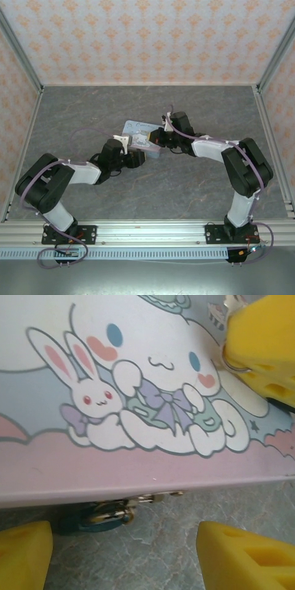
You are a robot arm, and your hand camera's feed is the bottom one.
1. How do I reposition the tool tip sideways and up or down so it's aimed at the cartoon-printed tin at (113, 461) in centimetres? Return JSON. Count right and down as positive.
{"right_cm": -0.3, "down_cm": -4.3}
